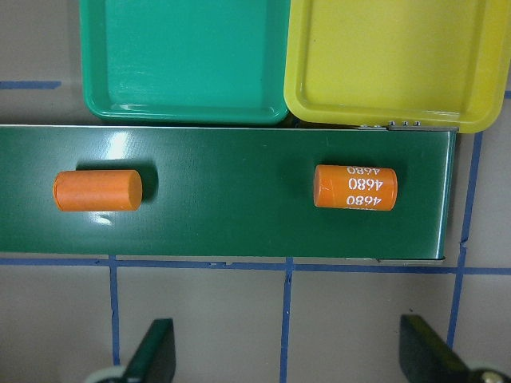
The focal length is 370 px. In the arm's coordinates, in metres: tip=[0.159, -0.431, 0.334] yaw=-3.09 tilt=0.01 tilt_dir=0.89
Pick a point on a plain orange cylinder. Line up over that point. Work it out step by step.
Plain orange cylinder: at (81, 191)
Where the gripper would land: (270, 213)
Offset right in the picture ≈ -0.199 m
Offset up in the picture ≈ 0.035 m
Picture right, in the arm's axes = (cos(yaw), sin(yaw)) = (cos(-3.09), sin(-3.09)) = (-0.999, -0.052)
Picture up, in the arm's axes = (-sin(yaw), cos(yaw)) = (0.052, -0.999)
Move = offset right × picture right + offset up × picture up = -0.199 × (-0.999, -0.052) + 0.035 × (0.052, -0.999) = (0.201, -0.025) m
Goal = tip + move = (0.159, -0.431) + (0.201, -0.025) = (0.360, -0.456) m
Distance to move = √(0.201² + (-0.025)²) = 0.203 m
Lined up before the move (within 0.02 m)? 0.203 ≥ 0.02, so no
